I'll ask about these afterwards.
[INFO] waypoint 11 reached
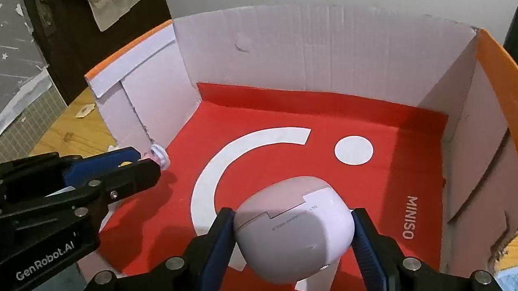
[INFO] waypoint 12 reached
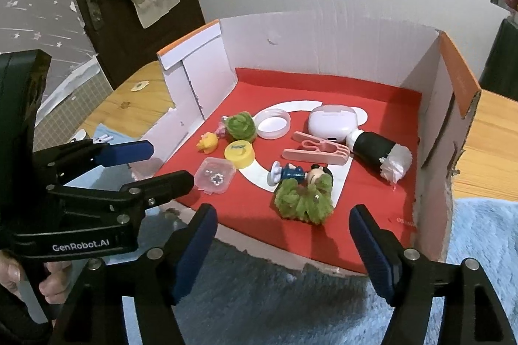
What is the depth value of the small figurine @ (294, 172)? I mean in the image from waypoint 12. Measured from the camera, the small figurine @ (294, 172) is 7.4 inches away.
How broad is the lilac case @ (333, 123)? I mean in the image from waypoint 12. Width-wise, the lilac case @ (333, 123) comes in at 2.0 inches.
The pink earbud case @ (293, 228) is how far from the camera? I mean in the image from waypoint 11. Looking through the camera, the pink earbud case @ (293, 228) is about 3.8 inches away.
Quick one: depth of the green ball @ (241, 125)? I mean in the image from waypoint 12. The camera is separated from the green ball @ (241, 125) by 8.8 inches.
